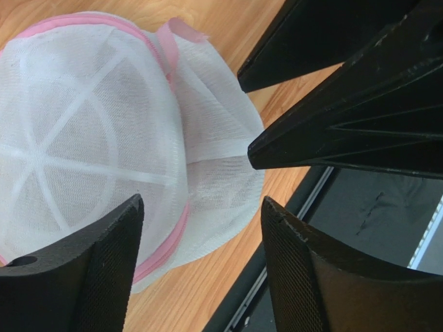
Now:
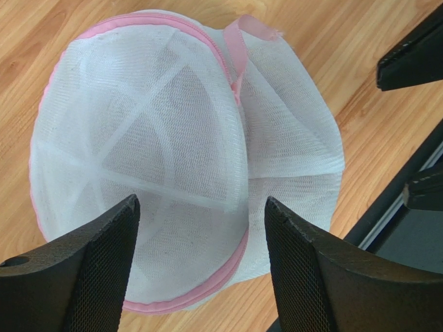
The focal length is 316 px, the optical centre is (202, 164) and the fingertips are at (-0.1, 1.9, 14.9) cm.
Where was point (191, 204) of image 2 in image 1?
[135, 181]
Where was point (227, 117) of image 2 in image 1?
[165, 101]
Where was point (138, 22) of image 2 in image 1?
[77, 21]
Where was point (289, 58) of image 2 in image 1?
[215, 59]
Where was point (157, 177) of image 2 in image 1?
[102, 159]
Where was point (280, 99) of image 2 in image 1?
[209, 91]
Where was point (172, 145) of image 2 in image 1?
[115, 128]
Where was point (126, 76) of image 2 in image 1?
[68, 69]
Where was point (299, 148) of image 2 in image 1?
[228, 132]
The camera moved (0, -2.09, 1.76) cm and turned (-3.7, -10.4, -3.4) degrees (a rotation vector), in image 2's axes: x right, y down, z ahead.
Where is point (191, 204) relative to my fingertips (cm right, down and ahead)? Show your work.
Match in image 1: (135, 181)
Lens distortion: small
With the camera's turn undone = (135, 181) rotated by (3.7, 10.4, 3.4) degrees = (193, 158)
Disparity in y = 158 − 204 = -46 px
Pixels from centre = 158 − 164 = -6 px
Depth = (focal length × move down − pixels from centre × move ahead) / disparity = (316 × (-2.09) − (-6) × 1.76) / (-46) = (-660.44 − (-10.56)) / (-46) = -649.88 / (-46) = 14.1 cm
Right of the camera = (x − centre x) × depth / focal length = (191 − 202) × 14.1 / 316 = -0.5 cm
Down from the camera = (y − centre y) × depth / focal length = (204 − 164) × 14.1 / 316 = 1.8 cm
Offset = (right, down, depth) − fingertips = (-0.5, 1.8, 14.1) − (-0.1, 1.9, 14.9) = (-0.4, -0.1, -0.8) cm
If I closed now, would that point be between the fingertips? yes
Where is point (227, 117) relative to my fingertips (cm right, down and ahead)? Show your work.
Match in image 1: (165, 101)
Lens distortion: small
With the camera's turn undone = (165, 101) rotated by (3.7, 10.4, 3.4) degrees = (227, 79)
Disparity in y = 79 − 117 = -38 px
Pixels from centre = 79 − 164 = -85 px
Depth = (focal length × move down − pixels from centre × move ahead) / disparity = (316 × (-2.09) − (-85) × 1.76) / (-38) = (-660.44 − (-149.6)) / (-38) = -510.84 / (-38) = 13.4 cm
Right of the camera = (x − centre x) × depth / focal length = (227 − 202) × 13.4 / 316 = 1.1 cm
Down from the camera = (y − centre y) × depth / focal length = (117 − 164) × 13.4 / 316 = -2.0 cm
Offset = (right, down, depth) − fingertips = (1.1, -2.0, 13.4) − (-0.1, 1.9, 14.9) = (1.2, -3.9, -1.5) cm
If I closed now, would that point be between the fingertips? no
